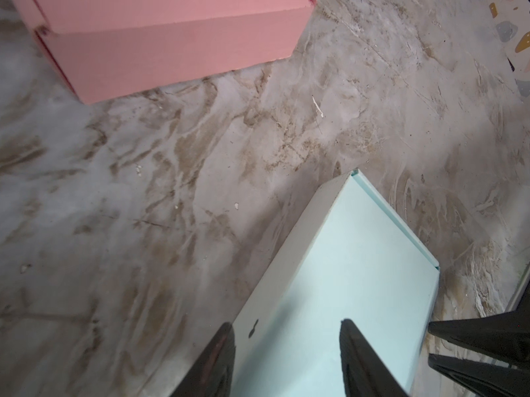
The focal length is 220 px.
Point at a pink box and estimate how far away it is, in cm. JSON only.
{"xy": [119, 47], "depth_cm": 10.4}
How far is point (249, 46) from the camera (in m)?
0.150
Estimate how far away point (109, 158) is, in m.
0.123
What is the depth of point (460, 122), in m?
0.306
